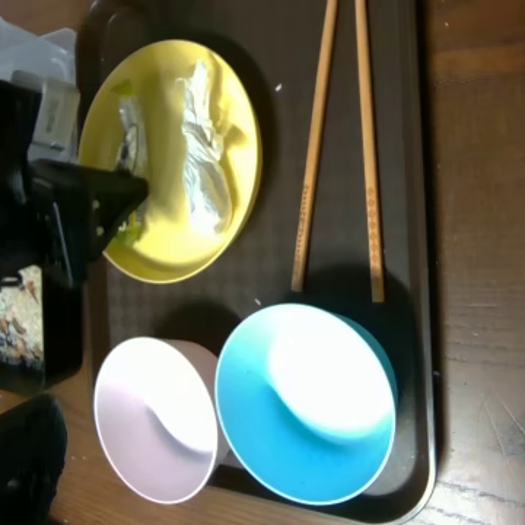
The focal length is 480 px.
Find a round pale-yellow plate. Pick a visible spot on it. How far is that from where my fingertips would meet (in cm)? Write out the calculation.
Where the fingertips would meet: pixel (287, 434), depth ≈ 9.5 cm
Round pale-yellow plate: pixel (171, 253), depth ≈ 38.3 cm
Ahead = object depth − fingertip depth = 38.3 − 9.5 = 28.8 cm
Right of the fingertips ≈ -9.5 cm
Down from the fingertips ≈ -4.1 cm
Distance = √(ahead² + right² + down²) = √(28.8² + (-9.5)² + (-4.1)²) = 30.6 cm
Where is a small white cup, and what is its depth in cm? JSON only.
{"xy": [162, 439], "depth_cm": 38.7}
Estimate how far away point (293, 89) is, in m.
0.327
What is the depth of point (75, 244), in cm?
30.9
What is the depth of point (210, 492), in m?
0.376
